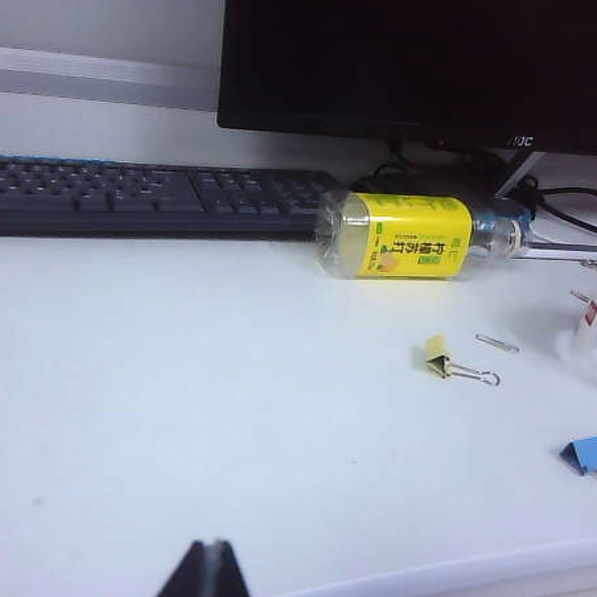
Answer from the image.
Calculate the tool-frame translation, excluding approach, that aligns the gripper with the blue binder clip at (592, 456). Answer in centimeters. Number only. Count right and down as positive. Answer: (+16.6, +12.6)
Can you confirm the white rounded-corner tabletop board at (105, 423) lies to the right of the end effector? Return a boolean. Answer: false
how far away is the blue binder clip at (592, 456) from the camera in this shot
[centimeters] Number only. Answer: 30.0
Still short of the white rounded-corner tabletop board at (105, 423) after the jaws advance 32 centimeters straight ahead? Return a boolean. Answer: false
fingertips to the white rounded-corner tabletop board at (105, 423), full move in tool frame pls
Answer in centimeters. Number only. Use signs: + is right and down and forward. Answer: (-7.1, +10.1, +15.8)
